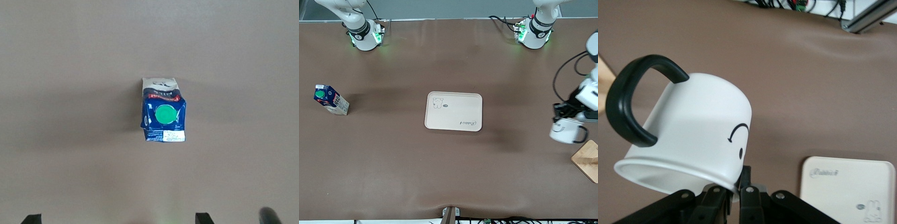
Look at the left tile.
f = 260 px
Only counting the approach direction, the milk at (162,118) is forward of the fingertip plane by 0.270 m.
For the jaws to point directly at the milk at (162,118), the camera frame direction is up.
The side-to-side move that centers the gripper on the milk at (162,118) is 0.058 m to the right.
